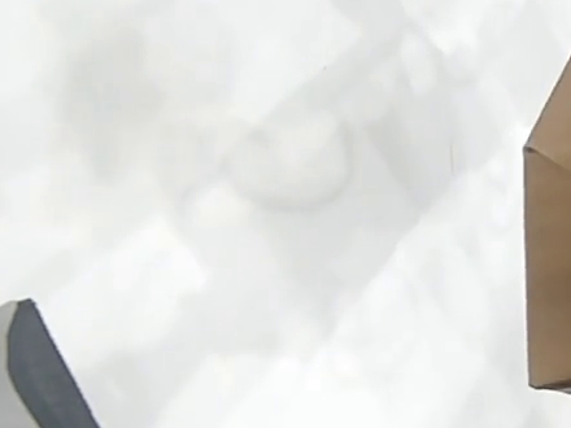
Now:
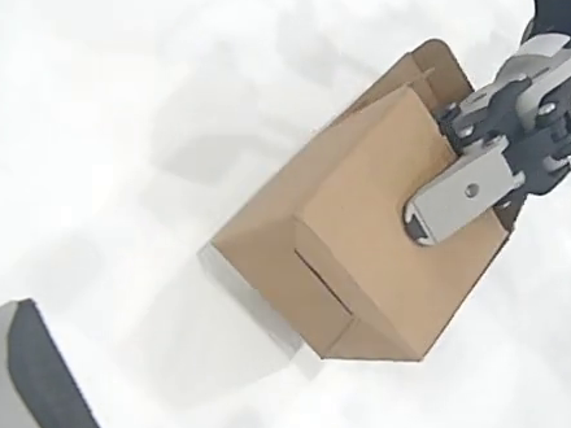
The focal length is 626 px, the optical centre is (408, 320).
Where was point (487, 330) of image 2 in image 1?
[452, 317]
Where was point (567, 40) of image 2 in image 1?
out of view
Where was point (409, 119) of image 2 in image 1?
moved
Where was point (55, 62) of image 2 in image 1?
out of view
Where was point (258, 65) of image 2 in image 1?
out of view
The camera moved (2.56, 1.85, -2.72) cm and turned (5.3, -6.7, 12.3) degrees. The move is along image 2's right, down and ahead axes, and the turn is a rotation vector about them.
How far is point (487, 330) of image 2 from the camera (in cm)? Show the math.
Same point in image 1: (452, 317)
Lens distortion: small
Corrected for the turn = (452, 317) rotated by (-5.3, 6.7, -12.3) degrees = (531, 358)
Parallax in x = 531 - 487 = 44 px
Pixels from centre = 531 - 408 = 123 px
Depth = (focal length · move right - pixels from centre · move ahead) / parallax = (626 · 2.56 - 123 · (-2.72)) / 44 = (1602.56 - (-334.56)) / 44 = 1937.12 / 44 = 44.0 cm
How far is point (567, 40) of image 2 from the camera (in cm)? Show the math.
Same point in image 1: out of view, so can't triangulate
Depth by eye ≈ 29.7 cm
